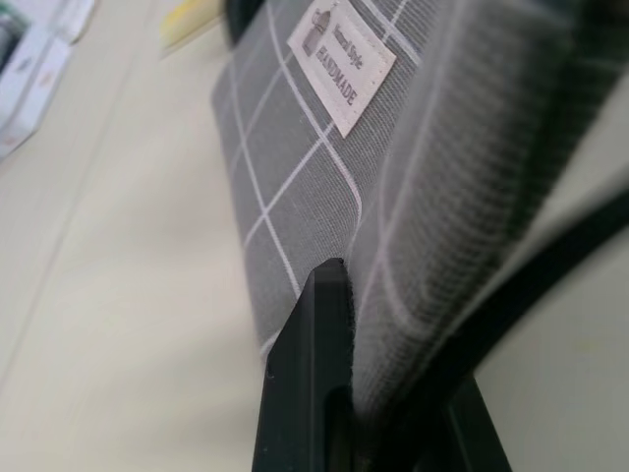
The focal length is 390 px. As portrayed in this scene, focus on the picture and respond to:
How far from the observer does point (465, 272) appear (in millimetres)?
65

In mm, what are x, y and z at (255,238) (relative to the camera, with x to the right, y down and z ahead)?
(-20, 0, 134)

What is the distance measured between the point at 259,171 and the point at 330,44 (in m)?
0.049

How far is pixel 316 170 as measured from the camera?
11.6 centimetres

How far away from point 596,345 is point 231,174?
0.135 m

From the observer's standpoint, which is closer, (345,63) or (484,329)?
(484,329)

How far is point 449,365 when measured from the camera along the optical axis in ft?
0.226

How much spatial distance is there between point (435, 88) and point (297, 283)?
6.2 cm

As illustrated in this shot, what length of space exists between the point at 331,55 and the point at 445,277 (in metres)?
0.089

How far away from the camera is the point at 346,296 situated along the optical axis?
0.076 m

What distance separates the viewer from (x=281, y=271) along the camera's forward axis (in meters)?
0.116

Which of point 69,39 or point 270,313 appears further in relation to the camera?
point 69,39

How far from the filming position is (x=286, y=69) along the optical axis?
0.145 m

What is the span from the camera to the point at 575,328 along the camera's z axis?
0.290 ft

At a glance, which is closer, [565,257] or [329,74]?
[565,257]

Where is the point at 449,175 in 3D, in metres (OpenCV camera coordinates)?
(0.022, -0.010, 0.064)

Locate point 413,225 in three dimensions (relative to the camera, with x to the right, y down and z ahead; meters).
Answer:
(0.018, -0.002, 0.071)

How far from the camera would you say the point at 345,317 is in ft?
0.234

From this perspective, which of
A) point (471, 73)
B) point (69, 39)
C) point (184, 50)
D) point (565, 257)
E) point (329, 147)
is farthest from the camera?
point (69, 39)

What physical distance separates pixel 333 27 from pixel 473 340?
0.108m

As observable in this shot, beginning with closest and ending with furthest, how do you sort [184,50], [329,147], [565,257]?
[565,257] → [329,147] → [184,50]

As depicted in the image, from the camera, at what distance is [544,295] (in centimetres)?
8.4

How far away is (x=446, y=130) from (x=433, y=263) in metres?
0.023
